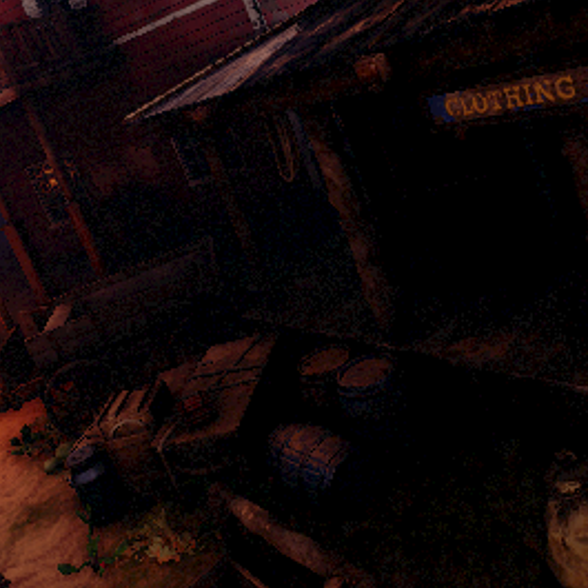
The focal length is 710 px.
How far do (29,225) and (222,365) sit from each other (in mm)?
10137

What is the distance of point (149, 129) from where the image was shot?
14.1m

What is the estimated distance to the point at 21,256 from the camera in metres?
13.1

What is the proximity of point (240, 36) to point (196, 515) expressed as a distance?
8684mm

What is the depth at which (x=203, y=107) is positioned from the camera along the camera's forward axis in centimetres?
655

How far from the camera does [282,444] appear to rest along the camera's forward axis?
22.3 feet

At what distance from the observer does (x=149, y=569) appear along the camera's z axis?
6.82 m

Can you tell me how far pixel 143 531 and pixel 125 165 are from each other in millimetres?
9302

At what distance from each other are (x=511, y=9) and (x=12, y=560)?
729 cm

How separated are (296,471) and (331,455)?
1.31ft

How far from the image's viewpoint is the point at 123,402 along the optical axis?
25.3 ft

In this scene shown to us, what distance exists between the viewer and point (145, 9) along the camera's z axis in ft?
42.3

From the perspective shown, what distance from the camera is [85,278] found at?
14.1m

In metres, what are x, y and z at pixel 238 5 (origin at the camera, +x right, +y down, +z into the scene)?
(-1.02, -5.20, 12.25)

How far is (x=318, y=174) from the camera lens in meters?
13.3

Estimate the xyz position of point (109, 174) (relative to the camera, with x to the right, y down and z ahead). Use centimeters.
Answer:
(-402, -263, 1492)

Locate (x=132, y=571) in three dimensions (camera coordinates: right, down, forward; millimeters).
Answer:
(-1554, 2574, 6872)
